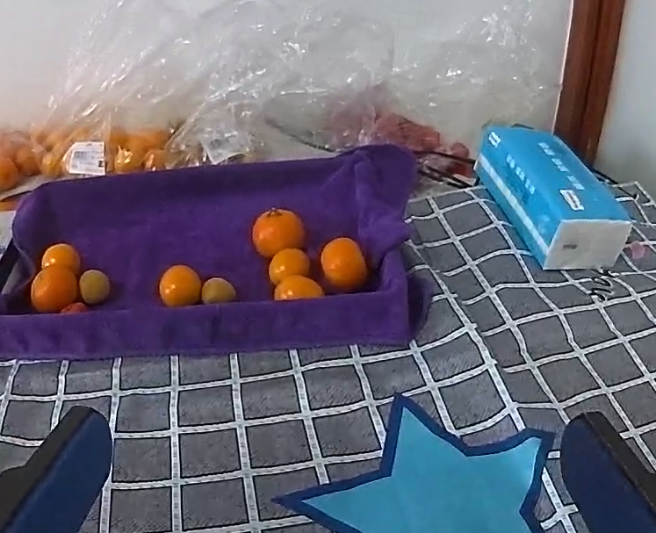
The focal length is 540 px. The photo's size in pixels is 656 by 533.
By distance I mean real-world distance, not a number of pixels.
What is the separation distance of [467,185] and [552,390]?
0.262 meters

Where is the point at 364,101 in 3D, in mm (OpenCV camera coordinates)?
(36, -164, 520)

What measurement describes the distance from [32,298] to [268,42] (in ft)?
1.047

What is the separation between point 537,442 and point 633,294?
0.626 ft

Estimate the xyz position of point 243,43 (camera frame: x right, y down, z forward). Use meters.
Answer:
(-0.087, -0.229, 0.519)

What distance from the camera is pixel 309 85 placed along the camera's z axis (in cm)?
51.2

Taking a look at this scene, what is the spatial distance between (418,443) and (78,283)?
28.1cm

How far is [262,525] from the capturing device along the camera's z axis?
10.44 inches

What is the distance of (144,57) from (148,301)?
301 millimetres

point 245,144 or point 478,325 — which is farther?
point 245,144

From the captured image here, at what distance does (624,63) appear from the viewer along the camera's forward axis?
0.602 meters

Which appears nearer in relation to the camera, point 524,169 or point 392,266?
point 392,266

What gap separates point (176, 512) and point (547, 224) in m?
0.347

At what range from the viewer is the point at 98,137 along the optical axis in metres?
0.558

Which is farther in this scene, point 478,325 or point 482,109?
point 482,109

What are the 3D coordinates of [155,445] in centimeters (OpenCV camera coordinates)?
(-10.7, 11.1, 31.1)

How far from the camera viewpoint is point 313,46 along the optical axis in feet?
1.536

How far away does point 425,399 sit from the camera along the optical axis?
33.6 centimetres

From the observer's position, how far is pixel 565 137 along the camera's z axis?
0.720m

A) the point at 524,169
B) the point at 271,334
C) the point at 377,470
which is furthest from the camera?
the point at 524,169

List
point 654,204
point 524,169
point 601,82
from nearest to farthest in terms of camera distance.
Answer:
point 524,169
point 654,204
point 601,82

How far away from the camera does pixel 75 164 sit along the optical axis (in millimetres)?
559

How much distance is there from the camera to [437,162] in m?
0.560
